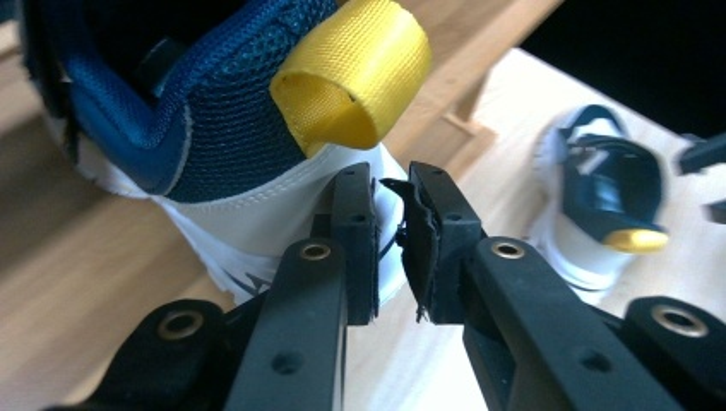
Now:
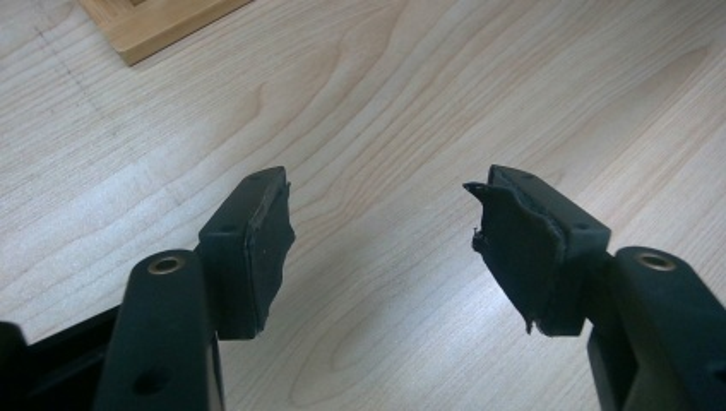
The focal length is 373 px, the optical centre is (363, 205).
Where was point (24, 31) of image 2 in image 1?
out of view
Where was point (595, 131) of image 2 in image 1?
out of view
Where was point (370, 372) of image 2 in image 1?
out of view
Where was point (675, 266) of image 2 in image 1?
on the gripper
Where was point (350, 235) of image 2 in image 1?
out of view
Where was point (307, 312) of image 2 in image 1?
out of view
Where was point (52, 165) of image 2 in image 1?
out of view
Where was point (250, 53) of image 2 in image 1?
out of view
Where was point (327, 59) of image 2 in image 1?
out of view
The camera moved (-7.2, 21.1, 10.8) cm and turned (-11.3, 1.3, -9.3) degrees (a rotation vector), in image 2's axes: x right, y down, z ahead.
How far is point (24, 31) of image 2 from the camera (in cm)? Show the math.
Match in image 1: out of view, so can't triangulate
Estimated depth ≈ 18.2 cm
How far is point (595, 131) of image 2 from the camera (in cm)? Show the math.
Match in image 1: out of view, so can't triangulate
Estimated depth ≈ 20.7 cm
